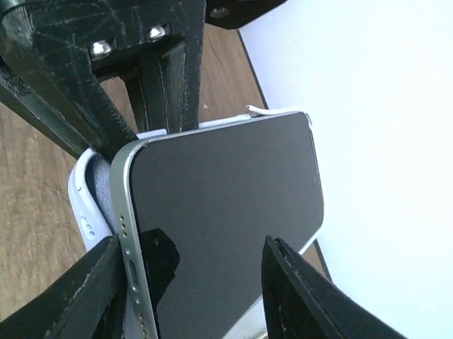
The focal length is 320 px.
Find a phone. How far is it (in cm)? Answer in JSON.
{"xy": [199, 196], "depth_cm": 10.3}
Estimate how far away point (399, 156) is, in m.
0.484
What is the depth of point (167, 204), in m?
0.092
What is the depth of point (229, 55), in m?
0.637
